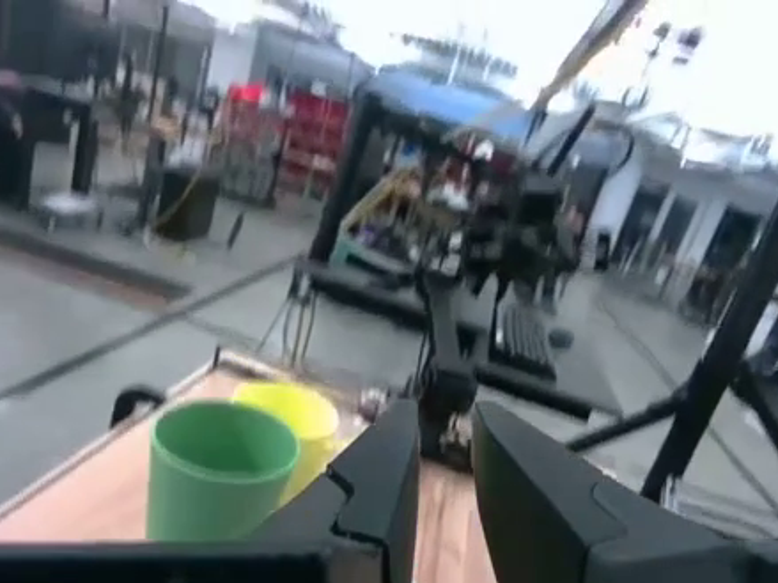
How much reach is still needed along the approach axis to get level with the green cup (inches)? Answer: 8.7 in.
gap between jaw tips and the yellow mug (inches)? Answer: 14.3 in.
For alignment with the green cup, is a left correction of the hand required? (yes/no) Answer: Yes.
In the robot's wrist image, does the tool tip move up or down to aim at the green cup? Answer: Down.
